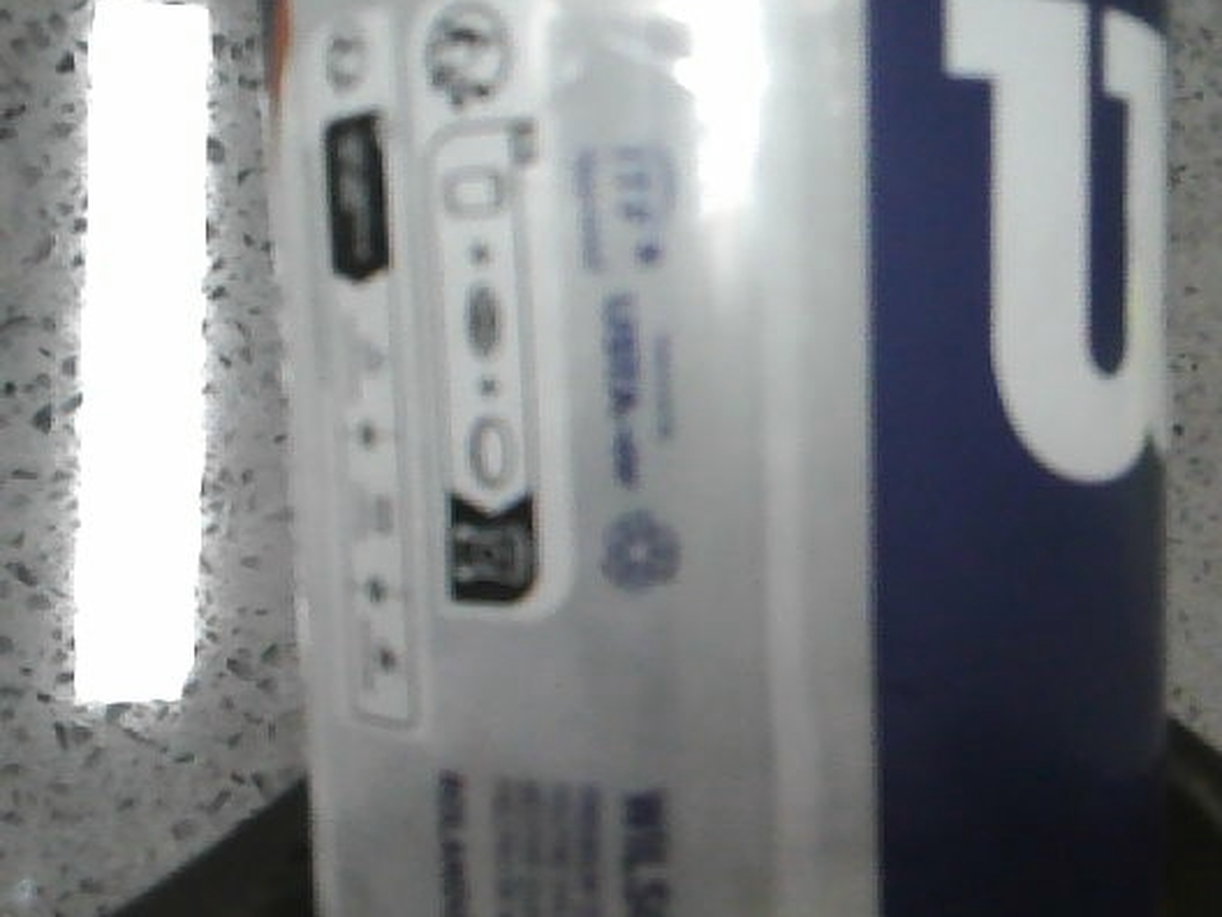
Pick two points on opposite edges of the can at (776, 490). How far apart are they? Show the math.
Physical span ≈ 6.1 cm
Edge pixels: (295, 490), (1162, 490)
Span in the image = 1162 - 295 = 867 px
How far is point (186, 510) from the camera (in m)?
0.143
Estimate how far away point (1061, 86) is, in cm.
7.1
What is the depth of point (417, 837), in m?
0.071
